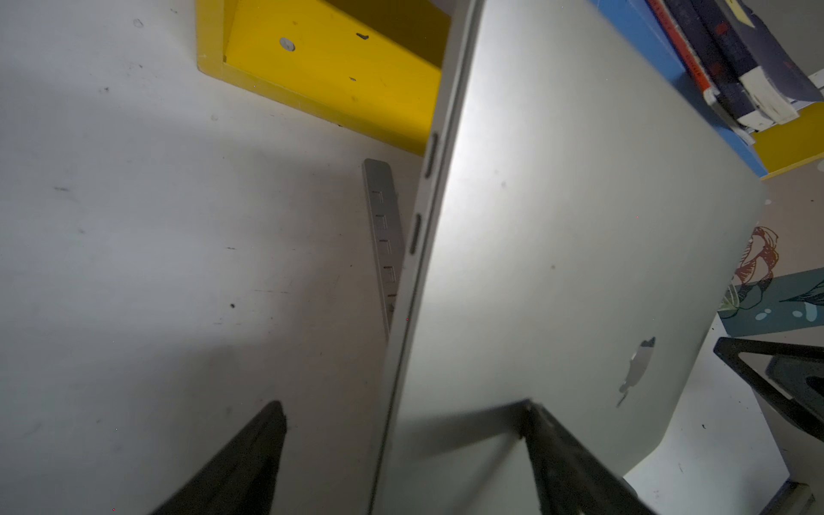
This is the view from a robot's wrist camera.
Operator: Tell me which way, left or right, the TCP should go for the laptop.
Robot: Right.
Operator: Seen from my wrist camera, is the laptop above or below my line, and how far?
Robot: Up by 6 cm.
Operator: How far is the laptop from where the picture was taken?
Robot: Approx. 8 cm.
